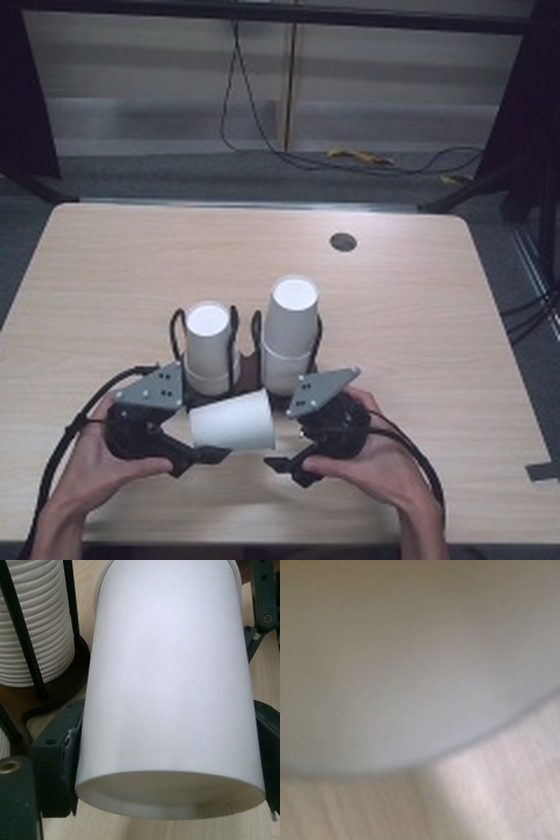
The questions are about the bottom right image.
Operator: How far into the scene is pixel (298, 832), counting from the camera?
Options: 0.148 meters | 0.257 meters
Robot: 0.148 meters
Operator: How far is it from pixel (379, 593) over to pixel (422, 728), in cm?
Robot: 2.3 centimeters
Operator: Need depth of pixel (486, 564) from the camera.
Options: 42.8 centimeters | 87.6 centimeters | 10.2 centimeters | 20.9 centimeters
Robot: 10.2 centimeters
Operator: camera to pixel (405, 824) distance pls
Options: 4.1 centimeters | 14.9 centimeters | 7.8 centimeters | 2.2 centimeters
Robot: 14.9 centimeters
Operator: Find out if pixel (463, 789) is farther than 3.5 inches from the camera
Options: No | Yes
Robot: Yes
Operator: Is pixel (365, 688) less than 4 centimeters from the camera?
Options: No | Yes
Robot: No
